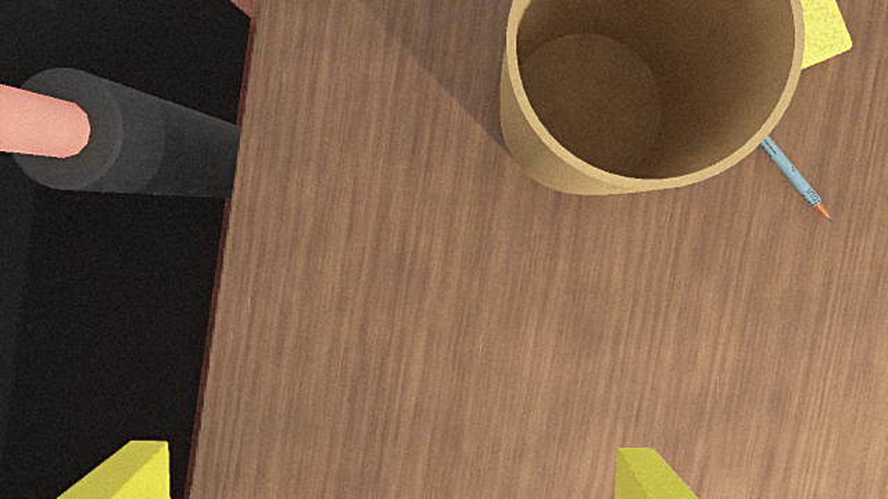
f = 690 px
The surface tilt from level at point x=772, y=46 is 90°.
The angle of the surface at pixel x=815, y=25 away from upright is 90°.
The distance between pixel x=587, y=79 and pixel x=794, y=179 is 16 cm.
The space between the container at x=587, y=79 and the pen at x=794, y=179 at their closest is 5 cm.
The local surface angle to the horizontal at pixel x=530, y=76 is 0°.
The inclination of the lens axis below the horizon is 86°.
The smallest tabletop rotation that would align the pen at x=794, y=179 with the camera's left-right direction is 50°.
